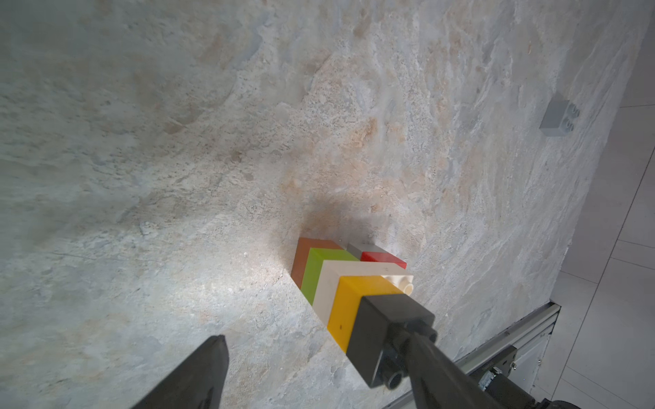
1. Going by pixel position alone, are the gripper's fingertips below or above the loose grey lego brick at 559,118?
In the photo, the gripper's fingertips are below the loose grey lego brick at 559,118.
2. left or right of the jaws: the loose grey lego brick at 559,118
That's right.
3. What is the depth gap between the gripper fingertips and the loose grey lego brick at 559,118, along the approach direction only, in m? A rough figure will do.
0.23 metres along the approach axis.
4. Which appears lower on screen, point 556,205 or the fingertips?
The fingertips are lower in the frame.
